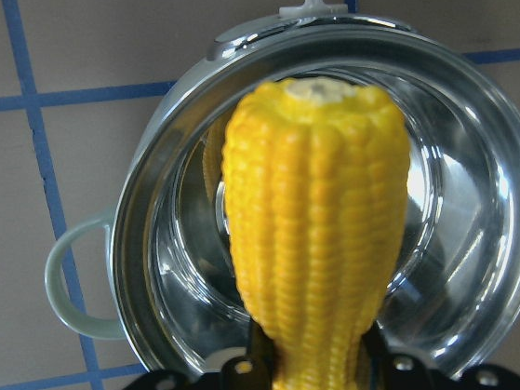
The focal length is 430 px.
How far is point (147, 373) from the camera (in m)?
0.11
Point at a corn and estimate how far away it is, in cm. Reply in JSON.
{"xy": [315, 152], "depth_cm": 10.2}
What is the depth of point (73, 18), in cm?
30.0
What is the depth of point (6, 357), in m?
0.36
